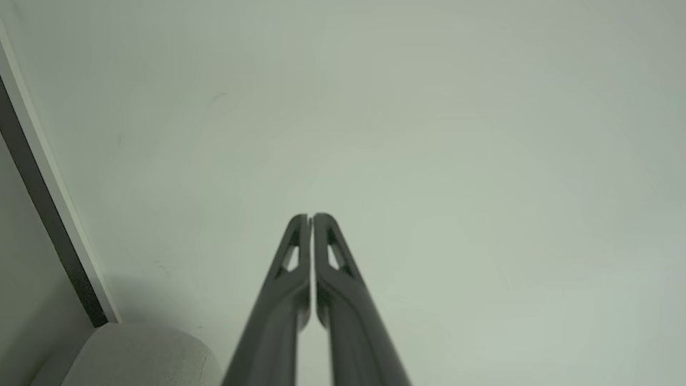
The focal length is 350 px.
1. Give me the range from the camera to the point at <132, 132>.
54.7 cm
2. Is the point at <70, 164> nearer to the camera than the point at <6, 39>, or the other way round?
The point at <6, 39>
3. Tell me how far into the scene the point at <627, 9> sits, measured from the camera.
52.9 cm
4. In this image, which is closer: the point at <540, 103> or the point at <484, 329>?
The point at <540, 103>
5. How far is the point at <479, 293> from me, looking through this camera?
81.6 cm
